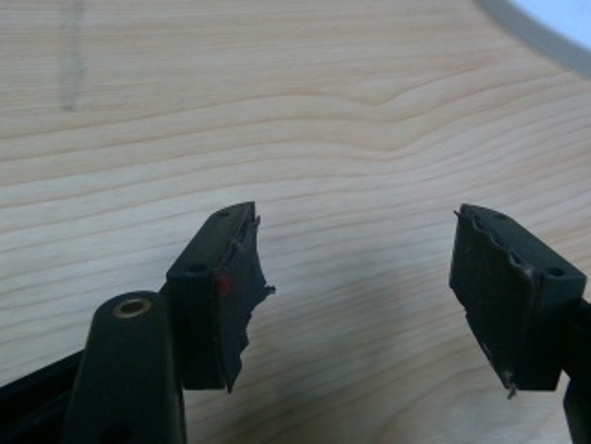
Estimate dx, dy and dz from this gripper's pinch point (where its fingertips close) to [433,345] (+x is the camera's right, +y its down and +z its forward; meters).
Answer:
(0.025, 0.029, 0.005)

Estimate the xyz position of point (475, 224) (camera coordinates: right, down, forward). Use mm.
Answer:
(40, 1, 87)

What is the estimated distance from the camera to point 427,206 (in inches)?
5.62

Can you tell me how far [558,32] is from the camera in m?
0.184

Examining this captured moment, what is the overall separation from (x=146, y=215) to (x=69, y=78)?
2.98 inches

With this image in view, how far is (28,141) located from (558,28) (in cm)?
23.4

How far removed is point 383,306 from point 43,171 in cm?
12.3

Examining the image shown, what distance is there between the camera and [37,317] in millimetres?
117

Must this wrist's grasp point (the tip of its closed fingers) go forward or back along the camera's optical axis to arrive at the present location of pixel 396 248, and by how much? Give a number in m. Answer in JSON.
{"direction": "forward", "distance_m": 0.021}

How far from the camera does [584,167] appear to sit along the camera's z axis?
156mm

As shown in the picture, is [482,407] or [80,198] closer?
[482,407]

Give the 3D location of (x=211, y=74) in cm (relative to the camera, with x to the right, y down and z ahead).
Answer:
(-3.5, -6.2, 17.1)

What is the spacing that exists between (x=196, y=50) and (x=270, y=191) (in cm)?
8.1

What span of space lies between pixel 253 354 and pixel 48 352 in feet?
0.182

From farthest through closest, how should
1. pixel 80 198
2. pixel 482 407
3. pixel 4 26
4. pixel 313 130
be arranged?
pixel 4 26, pixel 313 130, pixel 80 198, pixel 482 407

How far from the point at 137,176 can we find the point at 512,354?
126 mm

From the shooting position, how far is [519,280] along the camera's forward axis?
70 millimetres

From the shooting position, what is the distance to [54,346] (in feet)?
0.372

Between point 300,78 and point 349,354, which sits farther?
point 300,78

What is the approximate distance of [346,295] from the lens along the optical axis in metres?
0.124

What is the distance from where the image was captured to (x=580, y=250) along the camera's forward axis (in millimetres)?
136

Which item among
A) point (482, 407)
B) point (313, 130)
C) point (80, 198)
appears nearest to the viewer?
point (482, 407)

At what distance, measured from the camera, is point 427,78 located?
0.178 meters

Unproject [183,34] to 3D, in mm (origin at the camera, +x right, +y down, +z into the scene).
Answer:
(-50, -85, 184)

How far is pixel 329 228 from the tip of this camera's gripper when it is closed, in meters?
0.025

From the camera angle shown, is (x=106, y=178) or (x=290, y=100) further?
(x=290, y=100)

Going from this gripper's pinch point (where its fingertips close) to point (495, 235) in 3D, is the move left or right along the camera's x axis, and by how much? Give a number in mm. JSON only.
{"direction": "right", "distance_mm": 25}
